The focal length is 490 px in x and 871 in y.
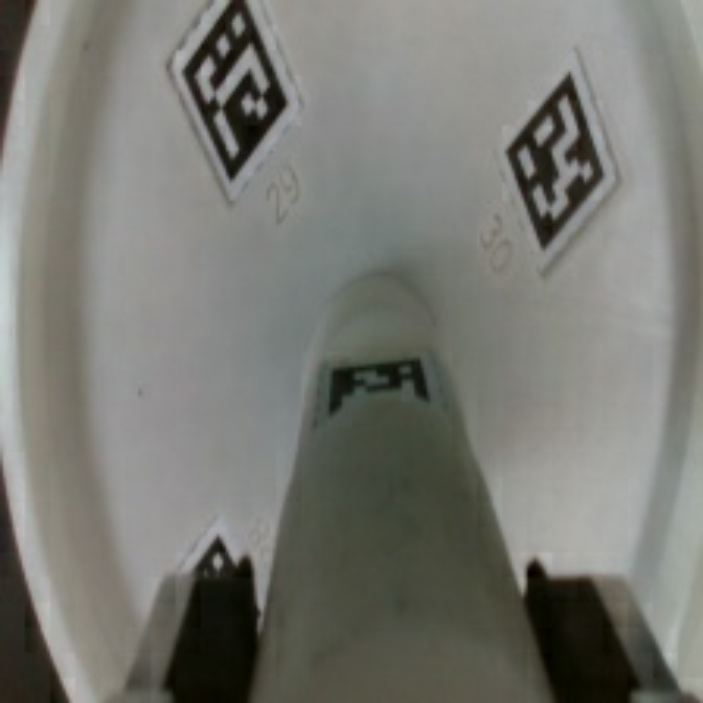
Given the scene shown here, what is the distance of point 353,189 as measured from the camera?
0.454 feet

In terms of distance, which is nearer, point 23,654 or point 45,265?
point 45,265

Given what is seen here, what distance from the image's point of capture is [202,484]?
15.1 centimetres

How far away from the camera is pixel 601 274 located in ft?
0.472

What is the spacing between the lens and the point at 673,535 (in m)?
0.153

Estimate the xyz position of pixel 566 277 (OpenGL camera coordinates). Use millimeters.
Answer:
(61, 11, -144)

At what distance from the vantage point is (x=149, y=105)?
13.3cm

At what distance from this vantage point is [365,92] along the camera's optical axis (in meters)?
0.134

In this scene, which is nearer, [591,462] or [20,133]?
[20,133]

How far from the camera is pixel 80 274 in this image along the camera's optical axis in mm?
138

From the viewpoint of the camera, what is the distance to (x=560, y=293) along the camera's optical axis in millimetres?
144

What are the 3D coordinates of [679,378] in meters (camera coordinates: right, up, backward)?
(0.096, -0.005, -0.149)

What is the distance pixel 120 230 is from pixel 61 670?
7.5 cm

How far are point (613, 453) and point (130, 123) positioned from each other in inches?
5.90

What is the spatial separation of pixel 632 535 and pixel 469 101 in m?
0.093

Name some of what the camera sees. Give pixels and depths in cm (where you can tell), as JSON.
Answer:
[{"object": "leg", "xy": [384, 440]}, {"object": "disc", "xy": [378, 142], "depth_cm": 13.7}]

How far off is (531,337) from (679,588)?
0.210 ft
